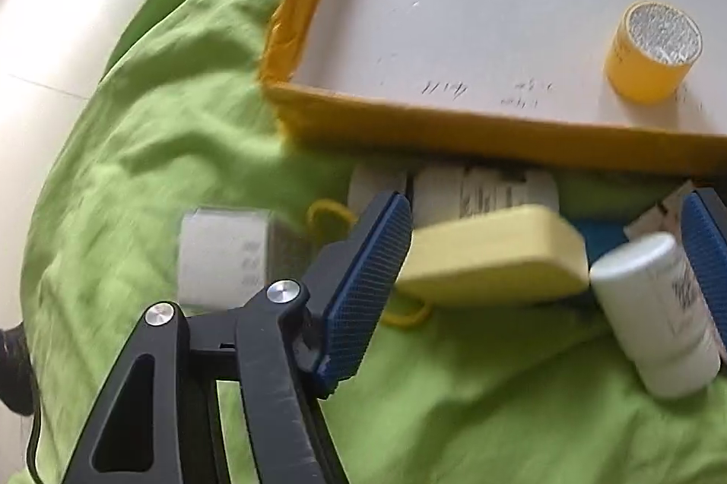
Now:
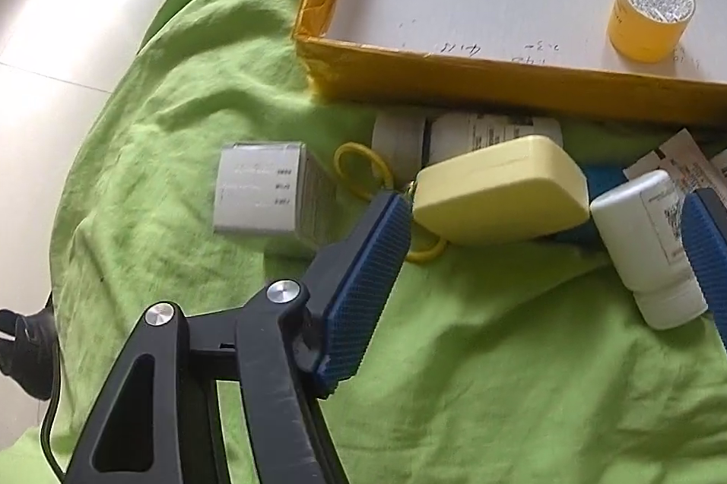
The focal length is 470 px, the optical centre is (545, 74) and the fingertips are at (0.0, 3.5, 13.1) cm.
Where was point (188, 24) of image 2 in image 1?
[151, 52]
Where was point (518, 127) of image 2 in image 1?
[510, 185]
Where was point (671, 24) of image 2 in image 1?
[677, 66]
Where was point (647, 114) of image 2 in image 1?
[650, 166]
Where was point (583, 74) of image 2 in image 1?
[581, 127]
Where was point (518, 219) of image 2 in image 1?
[510, 291]
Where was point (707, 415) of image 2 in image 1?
[709, 479]
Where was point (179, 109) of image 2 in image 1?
[142, 151]
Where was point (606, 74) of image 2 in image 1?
[607, 127]
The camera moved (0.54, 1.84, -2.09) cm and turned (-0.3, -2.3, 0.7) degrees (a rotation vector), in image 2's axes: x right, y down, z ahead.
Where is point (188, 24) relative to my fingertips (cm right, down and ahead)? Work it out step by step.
Same point in image 1: (151, 52)
Lens distortion: too large to triangulate
Estimated depth ~ 20.8 cm
Right of the camera ~ -20.2 cm
Down from the camera ~ -2.8 cm
From the fingertips = (right, down, depth) - fingertips = (-20.2, -2.8, 20.8) - (0.0, 3.5, 13.1) = (-20.2, -6.3, 7.7) cm
Between the fingers? no
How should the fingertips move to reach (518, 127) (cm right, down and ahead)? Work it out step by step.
Same point in image 1: (510, 185)
Lens distortion: small
With the camera's turn undone = (510, 185) rotated by (0.3, 2.3, -0.7) degrees = (530, 182)
Disparity in y = 182 - 127 = 55 px
Pixels from centre = 182 - 74 = 108 px
Depth = (focal length * move down - pixels from centre * move ahead) / disparity = (470 * 1.84 - 108 * (-2.09)) / 55 = (864.8 - (-225.72)) / 55 = 1090.52 / 55 = 19.8 cm
Right of the camera = (x - centre x) * depth / focal length = (518 - 545) * 19.8 / 470 = -1.1 cm
Down from the camera = (y - centre y) * depth / focal length = (127 - 74) * 19.8 / 470 = 2.2 cm
From the fingertips = (right, down, depth) - fingertips = (-1.1, 2.2, 19.8) - (0.0, 3.5, 13.1) = (-1.1, -1.3, 6.7) cm
Between the fingers? no
